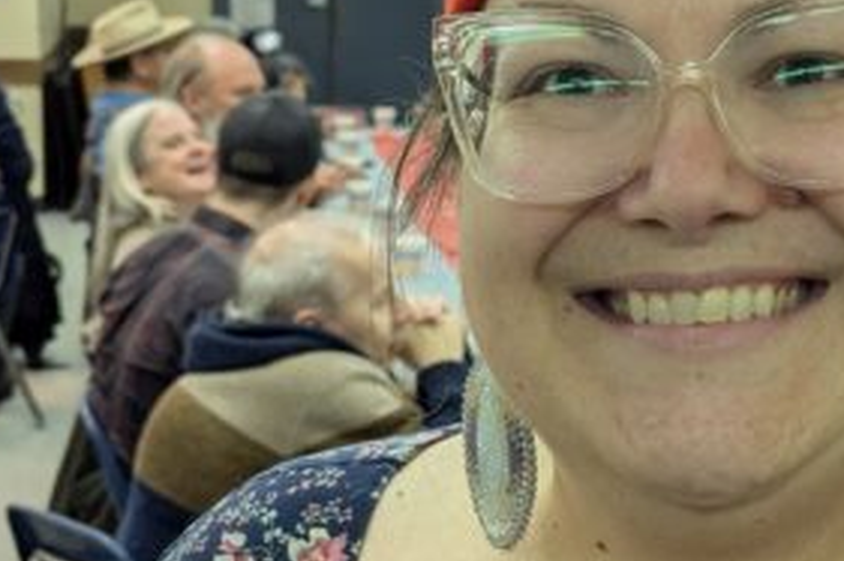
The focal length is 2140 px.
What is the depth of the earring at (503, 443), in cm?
65.5
